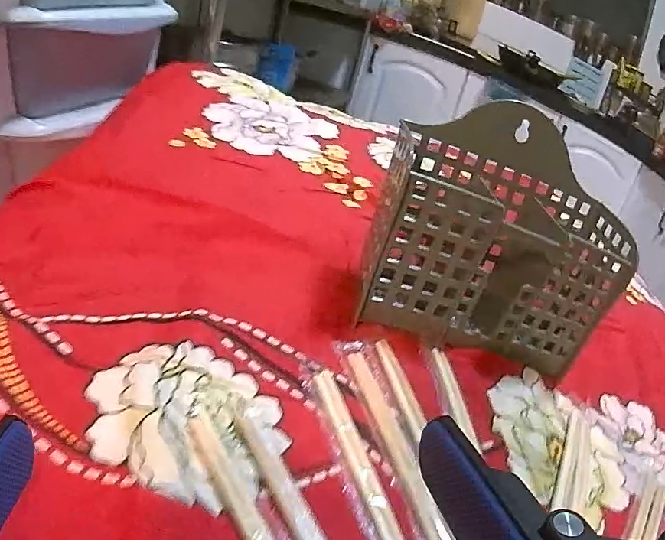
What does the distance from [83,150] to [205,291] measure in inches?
9.22

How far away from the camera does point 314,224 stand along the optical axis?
1.273 feet

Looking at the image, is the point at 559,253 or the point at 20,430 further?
the point at 559,253

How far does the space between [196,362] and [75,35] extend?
54.4 centimetres

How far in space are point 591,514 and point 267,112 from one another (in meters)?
0.549

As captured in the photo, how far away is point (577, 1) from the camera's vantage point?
1.915 meters

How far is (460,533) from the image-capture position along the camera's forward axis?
8.8 centimetres

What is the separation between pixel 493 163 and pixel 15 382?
0.326m

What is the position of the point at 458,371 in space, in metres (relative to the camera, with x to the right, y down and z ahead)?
(0.082, 0.062, 0.289)

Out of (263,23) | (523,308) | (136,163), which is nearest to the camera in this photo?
(523,308)

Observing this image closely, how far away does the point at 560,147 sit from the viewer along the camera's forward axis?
309mm

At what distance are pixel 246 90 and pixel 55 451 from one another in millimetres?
568

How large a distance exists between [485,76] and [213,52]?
4.233 ft

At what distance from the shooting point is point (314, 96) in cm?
160.9

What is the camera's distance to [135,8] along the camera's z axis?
603 mm

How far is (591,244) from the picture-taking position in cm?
26.8

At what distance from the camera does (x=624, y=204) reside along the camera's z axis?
5.567 ft

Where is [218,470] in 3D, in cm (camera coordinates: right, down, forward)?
(-4.6, 8.5, 18.3)

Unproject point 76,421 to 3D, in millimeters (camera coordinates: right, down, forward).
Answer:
(-110, 67, 177)

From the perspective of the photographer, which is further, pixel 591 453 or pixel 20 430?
pixel 591 453

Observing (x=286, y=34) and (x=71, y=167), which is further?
(x=286, y=34)

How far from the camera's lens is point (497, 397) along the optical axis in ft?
0.916

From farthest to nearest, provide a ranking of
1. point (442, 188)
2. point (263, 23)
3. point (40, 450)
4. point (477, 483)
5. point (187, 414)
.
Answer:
point (263, 23) > point (442, 188) > point (187, 414) > point (40, 450) > point (477, 483)
